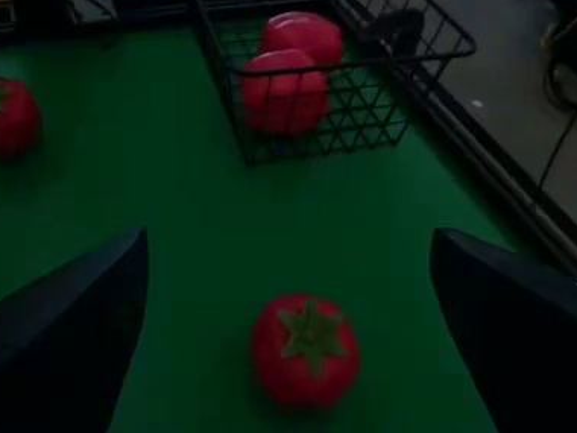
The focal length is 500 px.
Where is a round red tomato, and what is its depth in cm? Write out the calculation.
Pixel: (302, 341)
Endpoints: (251, 350), (357, 350)
Size in the image = 357 − 251 = 106 px
Physical size ≈ 6.3 cm
Depth = focal length × physical size ÷ size in the image = 500 × 6.3 ÷ 106 = 29.7 cm
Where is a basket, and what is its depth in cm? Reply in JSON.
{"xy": [337, 117], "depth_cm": 52.3}
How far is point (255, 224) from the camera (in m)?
0.417
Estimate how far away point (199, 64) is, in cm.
56.7
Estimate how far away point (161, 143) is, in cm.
47.4
